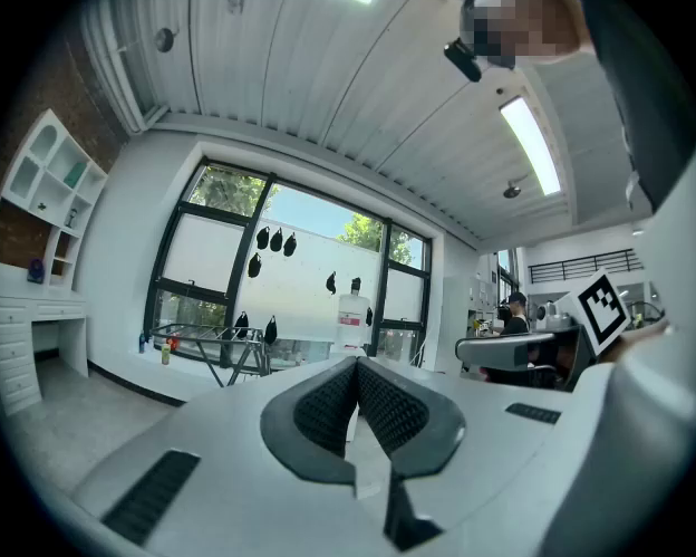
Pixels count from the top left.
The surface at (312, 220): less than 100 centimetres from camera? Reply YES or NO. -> NO
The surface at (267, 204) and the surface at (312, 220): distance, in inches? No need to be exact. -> It comes to 23 inches.
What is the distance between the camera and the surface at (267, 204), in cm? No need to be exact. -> The surface at (267, 204) sits about 178 centimetres away.
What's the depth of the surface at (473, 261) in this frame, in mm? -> I'd say 2838 millimetres.
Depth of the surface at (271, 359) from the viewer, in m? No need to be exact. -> 1.65 metres from the camera.
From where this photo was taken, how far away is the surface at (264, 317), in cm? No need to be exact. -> Depth: 167 centimetres.
